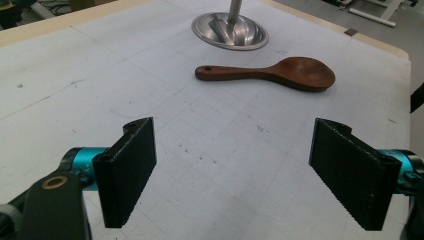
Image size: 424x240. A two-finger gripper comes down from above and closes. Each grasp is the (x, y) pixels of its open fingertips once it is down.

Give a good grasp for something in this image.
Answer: [[254, 67], [265, 87]]

